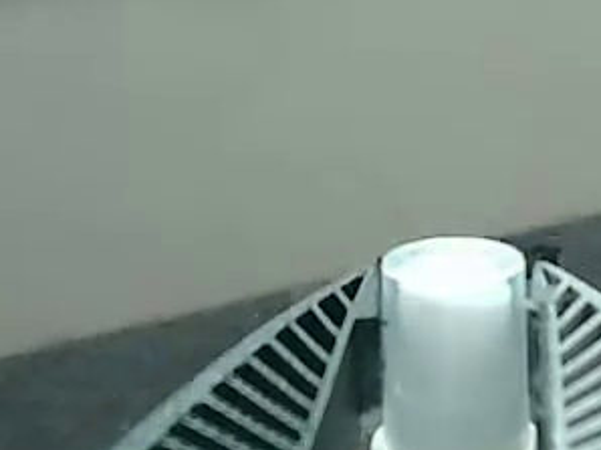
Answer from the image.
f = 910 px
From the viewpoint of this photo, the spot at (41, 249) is 19.7in away.
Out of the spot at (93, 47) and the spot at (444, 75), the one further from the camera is the spot at (444, 75).
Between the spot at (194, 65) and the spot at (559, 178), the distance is 10.2in.
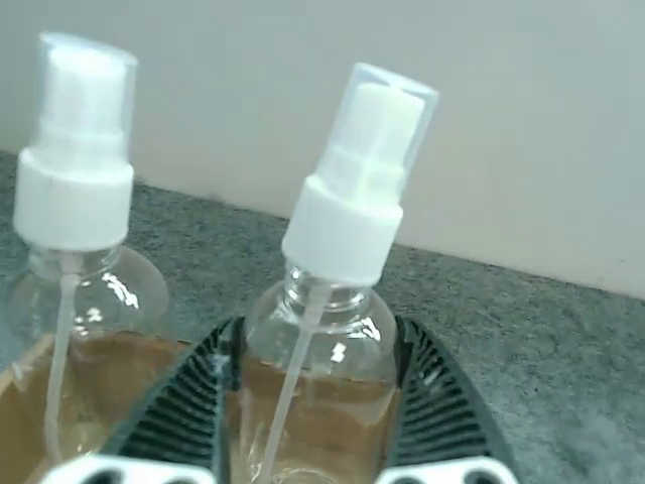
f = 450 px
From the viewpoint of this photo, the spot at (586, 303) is 11.4in away.
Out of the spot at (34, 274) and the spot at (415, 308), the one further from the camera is the spot at (415, 308).
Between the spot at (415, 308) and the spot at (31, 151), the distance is 8.3in.
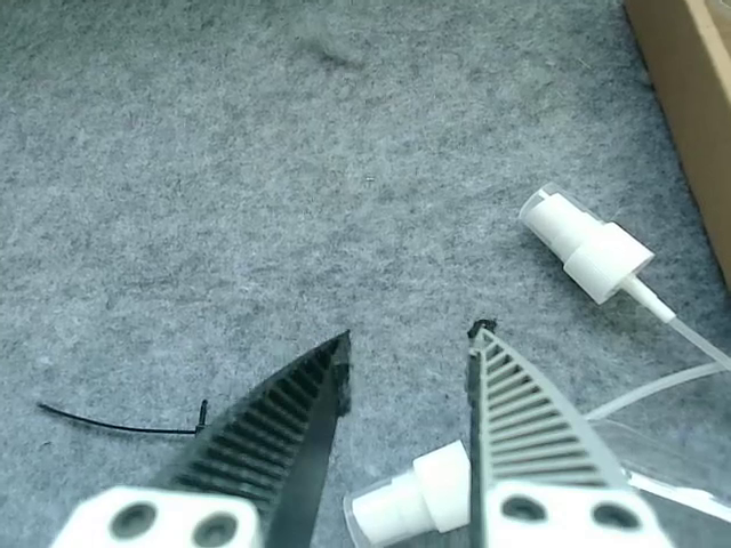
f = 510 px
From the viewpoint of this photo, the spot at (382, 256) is 7.8in away.
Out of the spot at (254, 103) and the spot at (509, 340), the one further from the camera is the spot at (254, 103).
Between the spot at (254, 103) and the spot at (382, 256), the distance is 3.9in.
